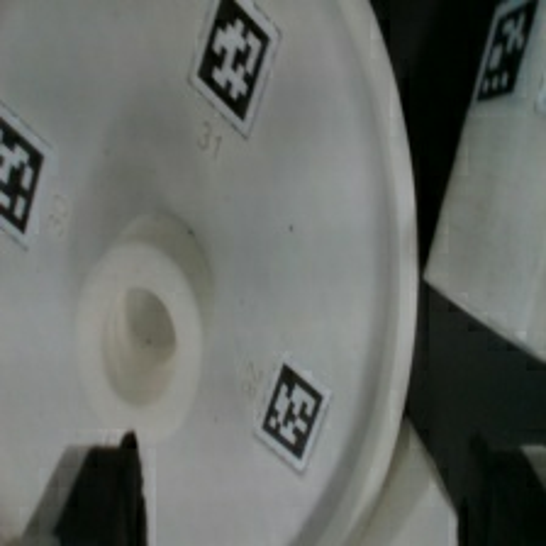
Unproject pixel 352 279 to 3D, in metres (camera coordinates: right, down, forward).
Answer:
(0.031, 0.002, 0.158)

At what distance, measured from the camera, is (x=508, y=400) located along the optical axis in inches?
6.88

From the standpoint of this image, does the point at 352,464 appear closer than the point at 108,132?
No

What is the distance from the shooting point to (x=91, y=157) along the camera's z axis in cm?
14.7

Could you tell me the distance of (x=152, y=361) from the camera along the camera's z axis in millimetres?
150

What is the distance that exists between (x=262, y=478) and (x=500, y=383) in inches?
4.31

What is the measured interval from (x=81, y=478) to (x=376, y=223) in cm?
11.5

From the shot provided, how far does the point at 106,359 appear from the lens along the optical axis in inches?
5.43

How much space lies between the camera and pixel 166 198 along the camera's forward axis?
151mm

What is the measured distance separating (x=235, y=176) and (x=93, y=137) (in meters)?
0.054

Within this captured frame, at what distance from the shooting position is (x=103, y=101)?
14.4 centimetres

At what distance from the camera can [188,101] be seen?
0.477ft

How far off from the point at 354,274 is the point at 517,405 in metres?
0.087

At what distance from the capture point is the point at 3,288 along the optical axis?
153mm

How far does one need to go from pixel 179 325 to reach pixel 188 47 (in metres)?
0.058

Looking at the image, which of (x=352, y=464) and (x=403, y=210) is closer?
(x=403, y=210)

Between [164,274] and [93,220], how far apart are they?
0.134ft

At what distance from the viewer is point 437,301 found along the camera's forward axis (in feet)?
0.544

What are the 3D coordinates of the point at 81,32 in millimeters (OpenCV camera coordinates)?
(-71, -48, 140)

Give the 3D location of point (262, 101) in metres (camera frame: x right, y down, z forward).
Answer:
(-0.006, -0.036, 0.146)
